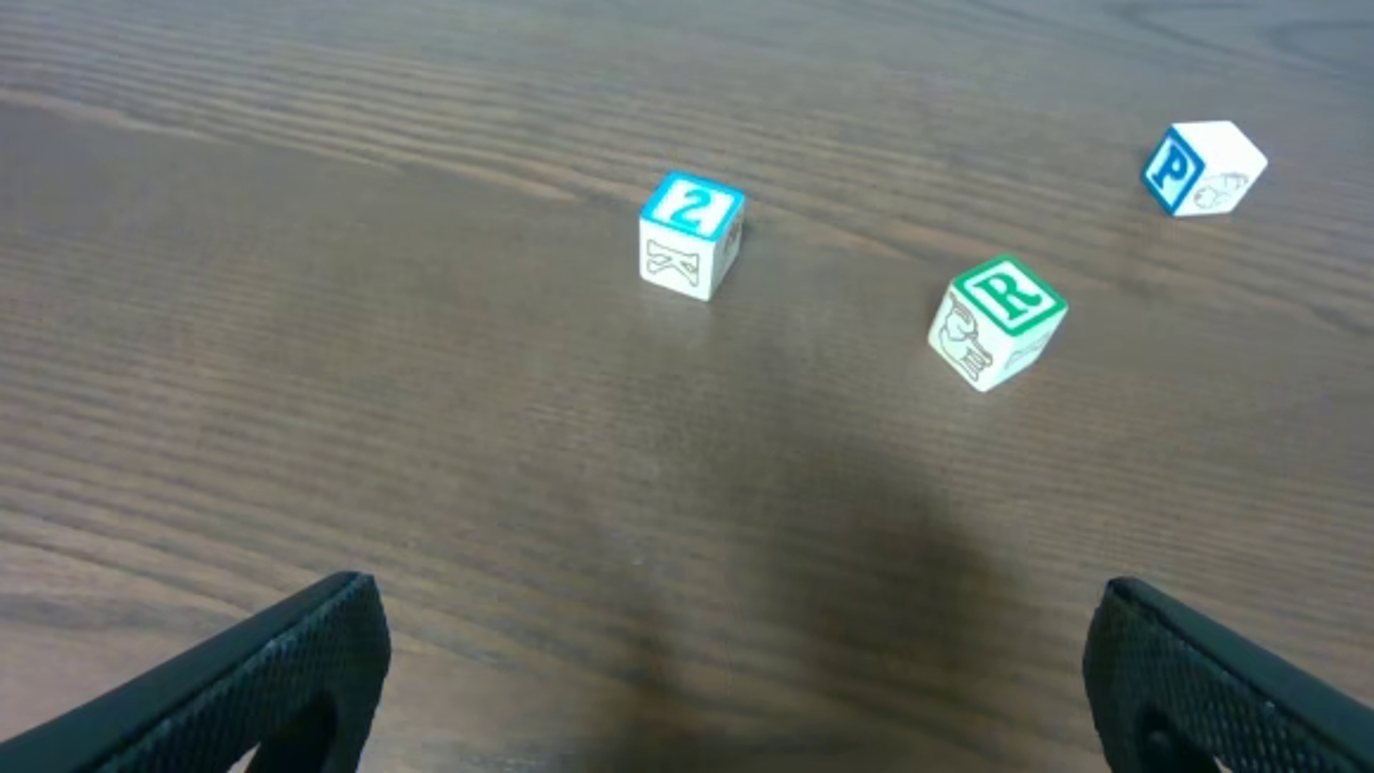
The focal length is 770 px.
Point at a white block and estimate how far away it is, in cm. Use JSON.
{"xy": [695, 207], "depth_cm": 26.6}
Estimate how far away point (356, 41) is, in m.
0.372
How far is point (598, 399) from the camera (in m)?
0.253
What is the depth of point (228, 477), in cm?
22.5
